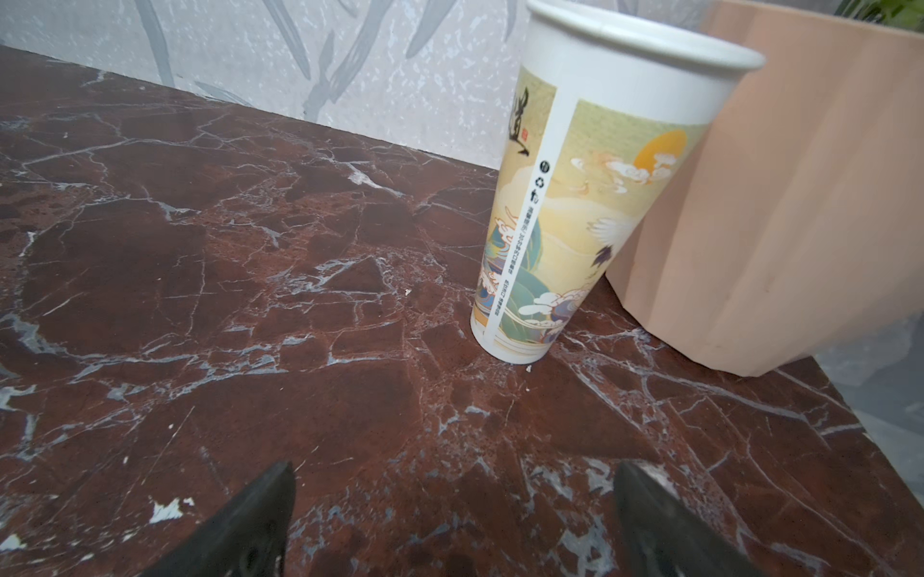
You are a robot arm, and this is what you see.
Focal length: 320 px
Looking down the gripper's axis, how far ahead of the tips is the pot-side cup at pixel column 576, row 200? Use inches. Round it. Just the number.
3
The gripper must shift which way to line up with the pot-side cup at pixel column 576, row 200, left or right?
right
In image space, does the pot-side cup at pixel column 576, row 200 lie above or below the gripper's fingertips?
above
